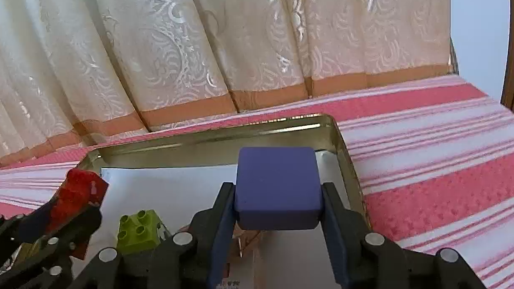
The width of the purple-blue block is thirty-eight millimetres.
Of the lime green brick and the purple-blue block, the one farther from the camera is the lime green brick.
